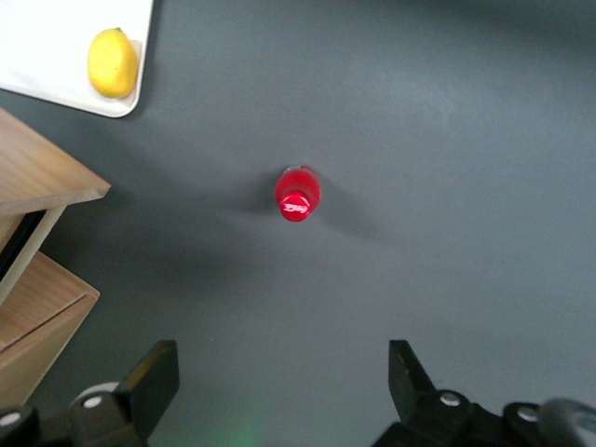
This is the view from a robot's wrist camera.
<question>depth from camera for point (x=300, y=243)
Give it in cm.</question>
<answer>The camera sees point (x=300, y=243) at a depth of 53.5 cm.</answer>
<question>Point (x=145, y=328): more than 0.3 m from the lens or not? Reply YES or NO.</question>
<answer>YES</answer>
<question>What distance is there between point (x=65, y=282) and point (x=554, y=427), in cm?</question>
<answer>Point (x=65, y=282) and point (x=554, y=427) sit about 59.1 cm from each other.</answer>
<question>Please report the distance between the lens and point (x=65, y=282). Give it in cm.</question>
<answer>Measured from the camera, point (x=65, y=282) is 51.5 cm away.</answer>
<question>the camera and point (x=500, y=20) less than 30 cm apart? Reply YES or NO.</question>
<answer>NO</answer>
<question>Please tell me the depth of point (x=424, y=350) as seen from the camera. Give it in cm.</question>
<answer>The camera is separated from point (x=424, y=350) by 57.8 cm.</answer>
